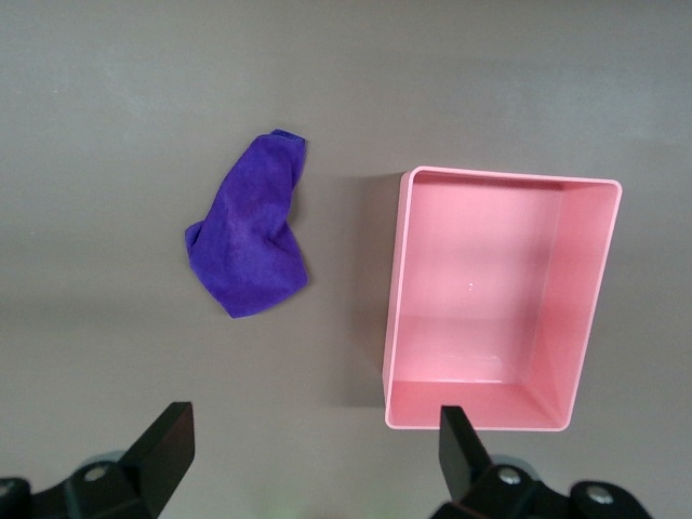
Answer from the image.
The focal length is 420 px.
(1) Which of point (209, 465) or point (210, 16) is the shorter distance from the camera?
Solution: point (210, 16)
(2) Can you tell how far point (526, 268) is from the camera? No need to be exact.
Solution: 58 cm
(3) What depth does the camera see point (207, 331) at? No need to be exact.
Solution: 58 cm
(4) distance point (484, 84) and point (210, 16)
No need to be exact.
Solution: 34 cm
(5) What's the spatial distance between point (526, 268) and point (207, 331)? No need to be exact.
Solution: 45 cm
